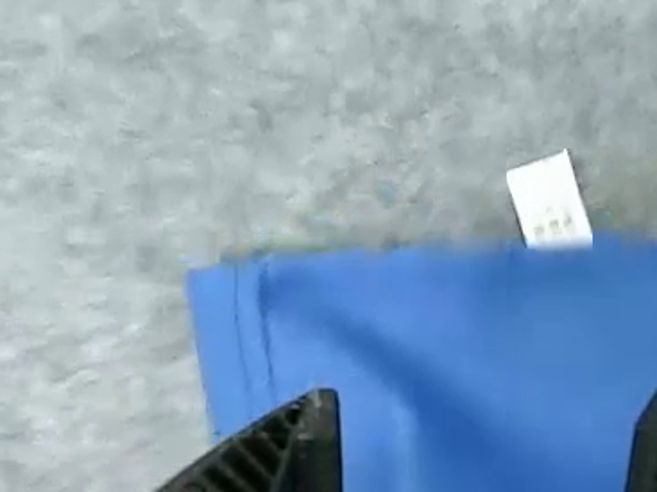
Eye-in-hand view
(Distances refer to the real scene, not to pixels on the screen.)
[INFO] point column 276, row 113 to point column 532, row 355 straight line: 82 mm
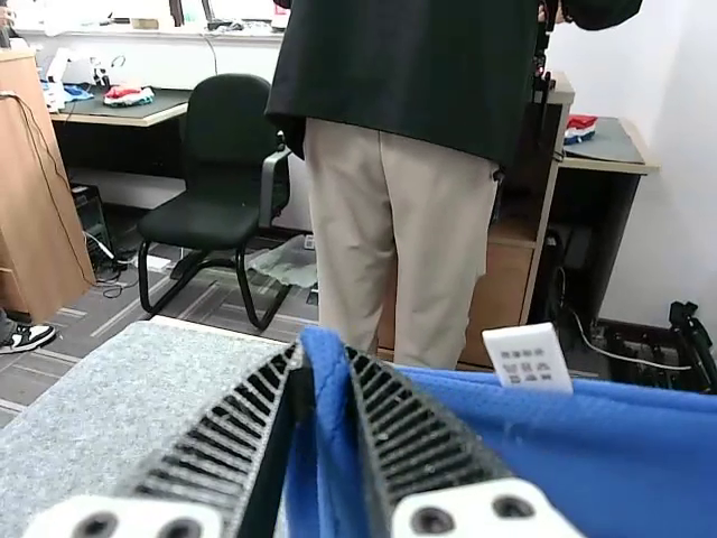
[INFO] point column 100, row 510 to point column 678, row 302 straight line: 1783 mm
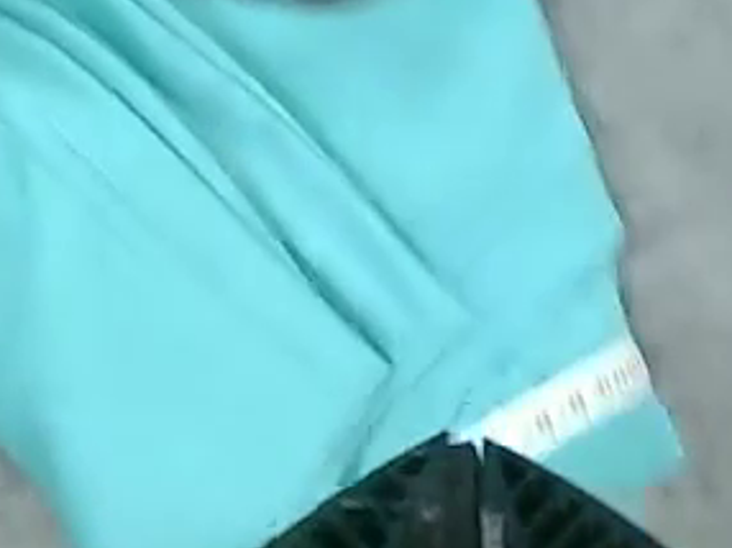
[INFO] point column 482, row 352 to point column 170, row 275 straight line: 64 mm
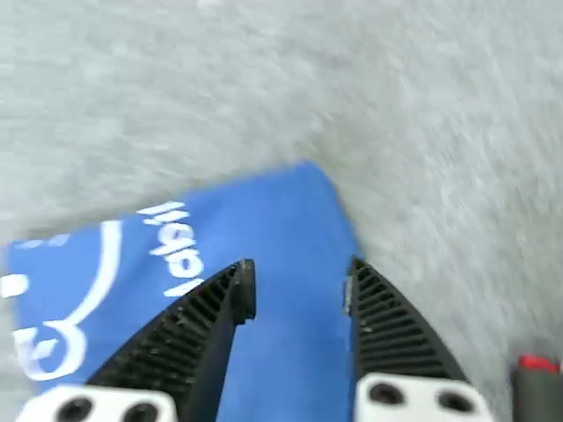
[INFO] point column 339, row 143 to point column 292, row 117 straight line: 34 mm
